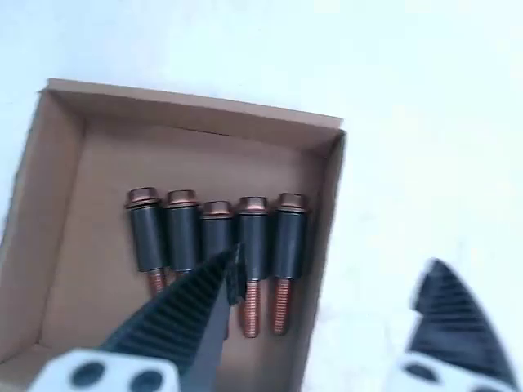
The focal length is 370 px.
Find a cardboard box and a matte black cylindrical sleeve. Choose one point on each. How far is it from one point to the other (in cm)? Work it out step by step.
Cardboard box: pixel (102, 142), depth ~ 21.4 cm
Matte black cylindrical sleeve: pixel (291, 224), depth ~ 19.2 cm
Gap in the image plane ~ 11.7 cm
Depth gap = 21.4 - 19.2 = 2.2 cm
Total distance = sqrt(gap in the image plane**2 + depth gap**2) = sqrt(11.7**2 + 2.2**2) = 11.9 cm
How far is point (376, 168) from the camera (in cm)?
20.5
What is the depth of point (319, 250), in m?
0.184
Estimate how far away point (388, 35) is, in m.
0.207
